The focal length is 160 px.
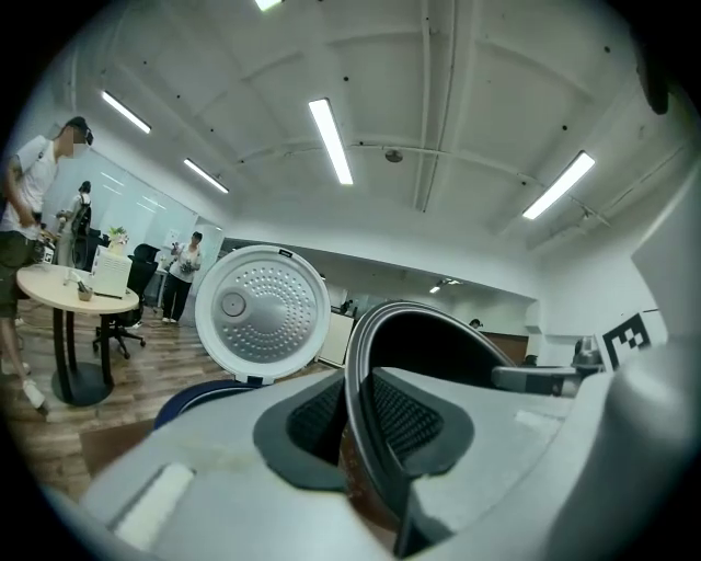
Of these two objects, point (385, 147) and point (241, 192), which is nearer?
point (385, 147)

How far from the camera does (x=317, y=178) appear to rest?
316.8cm

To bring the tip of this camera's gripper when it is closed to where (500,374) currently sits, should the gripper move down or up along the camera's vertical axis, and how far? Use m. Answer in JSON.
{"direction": "down", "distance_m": 0.049}

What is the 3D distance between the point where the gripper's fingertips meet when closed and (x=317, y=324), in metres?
0.267

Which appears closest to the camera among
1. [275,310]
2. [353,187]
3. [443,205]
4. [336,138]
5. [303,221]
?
[275,310]

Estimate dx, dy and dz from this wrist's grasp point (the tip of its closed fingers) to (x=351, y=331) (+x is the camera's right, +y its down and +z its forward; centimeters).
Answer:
(-11.1, 74.6, 271.5)

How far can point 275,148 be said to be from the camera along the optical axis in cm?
253.7

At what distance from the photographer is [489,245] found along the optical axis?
2.629 m

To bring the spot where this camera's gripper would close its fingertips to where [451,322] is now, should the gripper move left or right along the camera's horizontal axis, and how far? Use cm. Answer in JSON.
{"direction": "right", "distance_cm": 10.7}

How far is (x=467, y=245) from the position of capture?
8.959 feet

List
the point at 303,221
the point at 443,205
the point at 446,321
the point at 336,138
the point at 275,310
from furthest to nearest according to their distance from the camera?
1. the point at 303,221
2. the point at 443,205
3. the point at 336,138
4. the point at 275,310
5. the point at 446,321

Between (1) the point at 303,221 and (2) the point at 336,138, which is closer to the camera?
(2) the point at 336,138

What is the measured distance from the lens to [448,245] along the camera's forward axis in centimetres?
281.0

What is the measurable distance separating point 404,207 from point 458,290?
157.24 inches

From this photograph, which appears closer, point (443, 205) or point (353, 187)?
point (443, 205)

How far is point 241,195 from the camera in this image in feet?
13.318

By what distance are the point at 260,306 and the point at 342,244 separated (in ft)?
10.115

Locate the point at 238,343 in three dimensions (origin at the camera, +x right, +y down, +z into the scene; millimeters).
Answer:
(-225, 110, 265)

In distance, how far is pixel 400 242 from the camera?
3.014 metres

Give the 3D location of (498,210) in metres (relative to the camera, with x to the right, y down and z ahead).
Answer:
(2.560, -1.355, 2.292)

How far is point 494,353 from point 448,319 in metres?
0.088

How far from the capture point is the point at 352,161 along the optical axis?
99.06 inches

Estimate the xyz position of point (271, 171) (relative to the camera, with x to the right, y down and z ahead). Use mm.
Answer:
(-2009, -2680, 3165)

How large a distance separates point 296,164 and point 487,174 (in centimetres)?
347.5

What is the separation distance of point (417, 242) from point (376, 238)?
0.795 metres

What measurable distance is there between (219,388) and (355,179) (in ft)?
11.577

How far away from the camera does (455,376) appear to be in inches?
6.65
